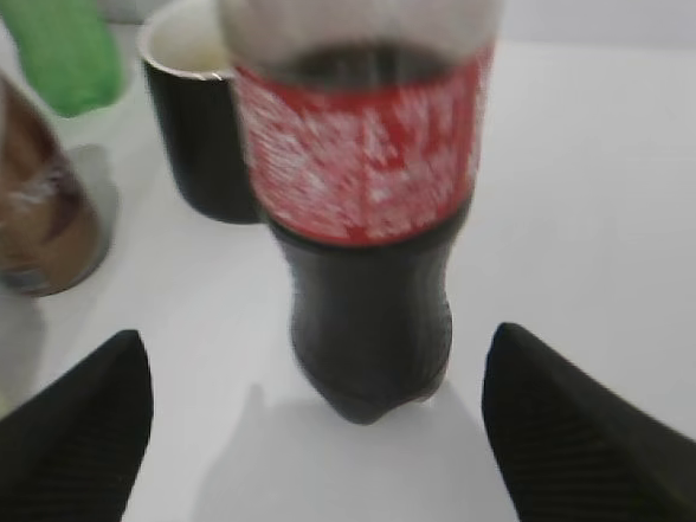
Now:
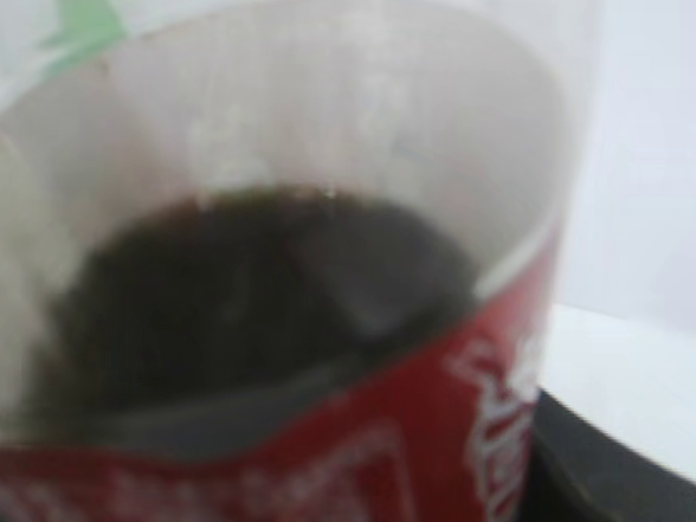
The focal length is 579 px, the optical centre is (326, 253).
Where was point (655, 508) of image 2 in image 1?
on the gripper
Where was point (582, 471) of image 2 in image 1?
on the gripper
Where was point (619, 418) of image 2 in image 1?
[617, 115]
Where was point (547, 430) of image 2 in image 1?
on the gripper
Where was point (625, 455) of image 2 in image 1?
on the gripper
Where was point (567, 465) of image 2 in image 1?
on the gripper
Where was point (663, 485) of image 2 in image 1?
on the gripper
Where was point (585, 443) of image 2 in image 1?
on the gripper
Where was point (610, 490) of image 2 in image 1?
on the gripper
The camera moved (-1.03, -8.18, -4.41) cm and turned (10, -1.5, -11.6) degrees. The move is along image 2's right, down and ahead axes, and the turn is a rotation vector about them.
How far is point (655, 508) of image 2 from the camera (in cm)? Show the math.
Match in image 1: it moves with the camera, so can't triangulate
Depth by eye ≈ 6.2 cm
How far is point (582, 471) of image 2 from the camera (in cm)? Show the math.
Match in image 1: it moves with the camera, so can't triangulate
Depth by eye ≈ 7.0 cm
